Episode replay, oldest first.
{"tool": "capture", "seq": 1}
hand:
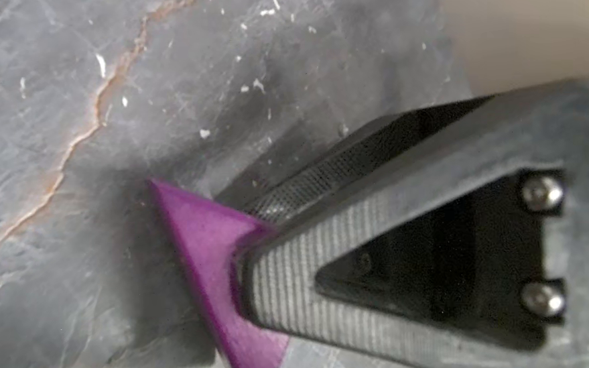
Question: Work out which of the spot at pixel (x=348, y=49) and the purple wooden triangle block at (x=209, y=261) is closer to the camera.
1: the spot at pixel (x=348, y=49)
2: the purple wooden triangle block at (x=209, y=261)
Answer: 2

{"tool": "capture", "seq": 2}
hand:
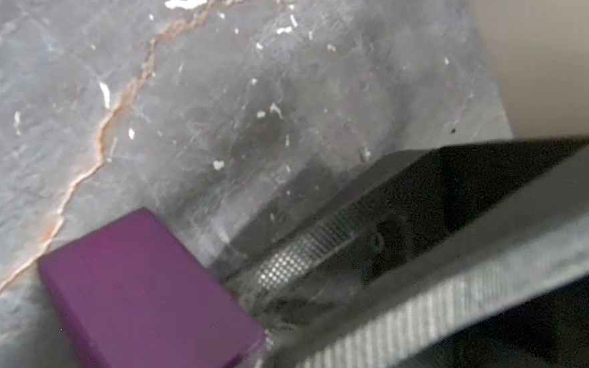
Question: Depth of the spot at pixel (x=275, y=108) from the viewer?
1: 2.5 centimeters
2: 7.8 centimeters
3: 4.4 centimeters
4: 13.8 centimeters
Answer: 4

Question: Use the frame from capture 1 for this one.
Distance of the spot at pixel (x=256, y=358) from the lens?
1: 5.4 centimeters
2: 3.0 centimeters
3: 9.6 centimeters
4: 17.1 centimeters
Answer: 3

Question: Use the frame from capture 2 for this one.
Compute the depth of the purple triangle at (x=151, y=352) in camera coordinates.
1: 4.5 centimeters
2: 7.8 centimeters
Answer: 2

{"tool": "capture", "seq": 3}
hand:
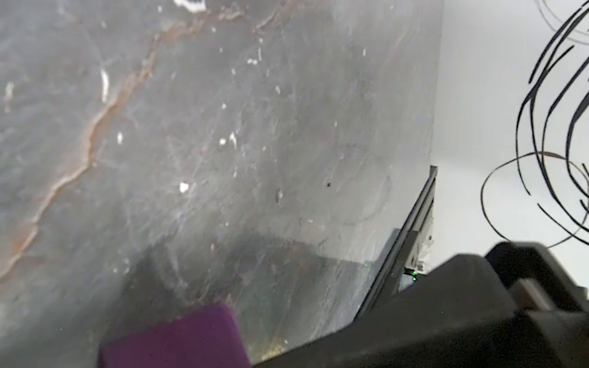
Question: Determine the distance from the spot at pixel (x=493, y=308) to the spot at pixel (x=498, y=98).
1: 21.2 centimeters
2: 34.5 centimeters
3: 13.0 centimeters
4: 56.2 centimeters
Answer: 4

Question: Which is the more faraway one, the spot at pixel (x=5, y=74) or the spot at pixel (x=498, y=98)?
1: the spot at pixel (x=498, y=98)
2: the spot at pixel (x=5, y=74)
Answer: 1

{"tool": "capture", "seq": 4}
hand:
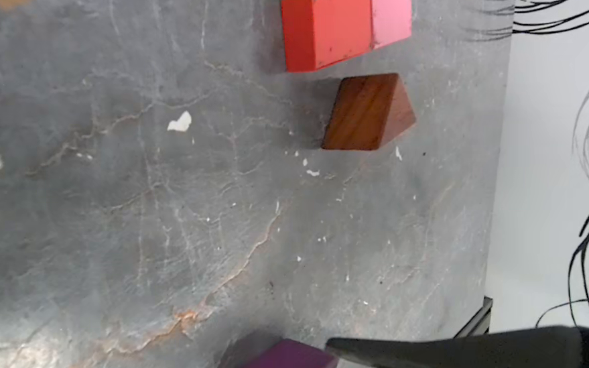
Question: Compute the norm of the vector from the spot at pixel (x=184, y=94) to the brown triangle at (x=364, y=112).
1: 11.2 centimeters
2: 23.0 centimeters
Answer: 1

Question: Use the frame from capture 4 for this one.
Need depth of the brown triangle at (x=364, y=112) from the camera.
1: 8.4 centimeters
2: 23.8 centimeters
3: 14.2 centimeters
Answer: 2

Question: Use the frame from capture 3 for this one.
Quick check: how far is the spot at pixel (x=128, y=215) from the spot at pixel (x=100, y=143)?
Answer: 1.7 centimeters

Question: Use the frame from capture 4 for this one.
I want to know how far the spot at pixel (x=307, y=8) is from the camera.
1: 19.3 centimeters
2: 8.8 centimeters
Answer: 1

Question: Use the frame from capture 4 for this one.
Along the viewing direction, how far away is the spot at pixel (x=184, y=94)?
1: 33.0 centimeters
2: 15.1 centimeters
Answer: 2

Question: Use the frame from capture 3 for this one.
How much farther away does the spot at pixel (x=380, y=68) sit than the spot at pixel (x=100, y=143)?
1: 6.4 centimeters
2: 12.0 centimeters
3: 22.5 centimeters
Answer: 3

